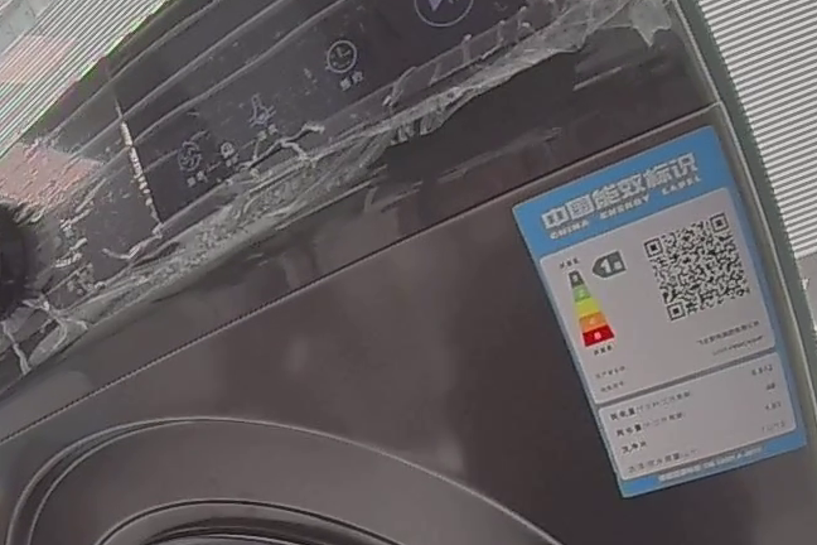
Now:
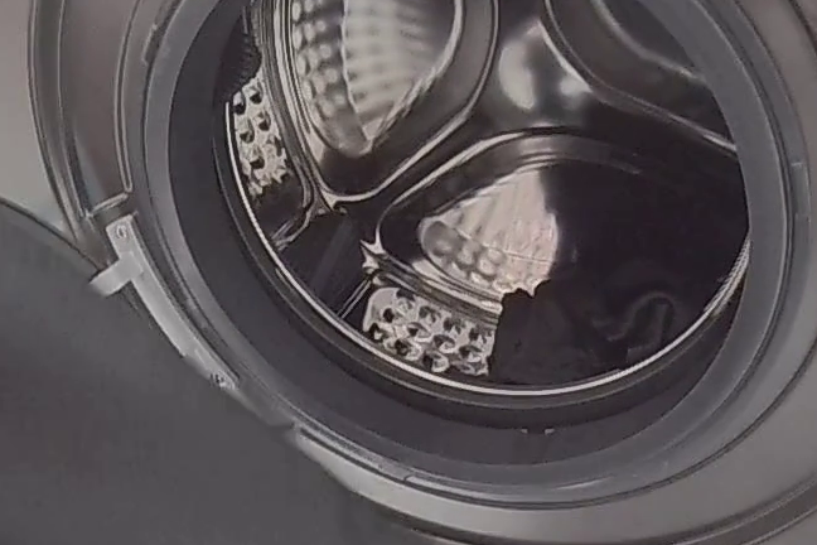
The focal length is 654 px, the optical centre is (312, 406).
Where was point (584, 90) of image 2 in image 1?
hidden
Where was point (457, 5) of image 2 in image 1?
hidden
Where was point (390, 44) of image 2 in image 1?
hidden
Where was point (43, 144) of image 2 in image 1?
out of view
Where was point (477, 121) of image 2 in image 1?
hidden
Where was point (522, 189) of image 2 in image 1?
out of view
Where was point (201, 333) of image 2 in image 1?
out of view
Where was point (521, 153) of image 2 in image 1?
out of view
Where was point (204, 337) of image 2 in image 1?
out of view
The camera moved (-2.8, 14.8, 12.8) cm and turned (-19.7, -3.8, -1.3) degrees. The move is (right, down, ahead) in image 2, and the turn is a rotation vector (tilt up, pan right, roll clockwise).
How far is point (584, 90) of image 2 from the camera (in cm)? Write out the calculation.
Same point in image 1: hidden, so can't triangulate
Depth ≈ 45.2 cm
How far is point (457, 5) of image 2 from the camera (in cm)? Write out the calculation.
Same point in image 1: hidden, so can't triangulate
Depth ≈ 45.7 cm
